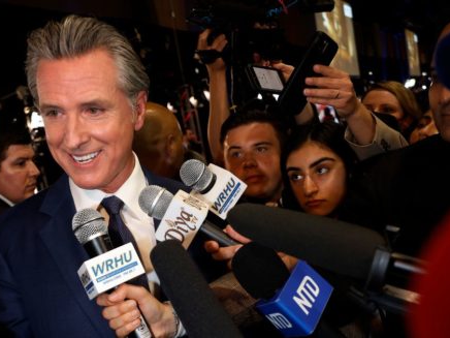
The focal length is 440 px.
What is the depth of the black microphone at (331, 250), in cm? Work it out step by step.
Edges: (227, 217), (414, 272)
Physical span across the view ≈ 20.6 cm
Span in the image = √((414 − 227)² + (272 − 217)²) = 195 px
Distance = focal length × physical span / span in the image = 440 × 20.6 / 195 = 46.5 cm
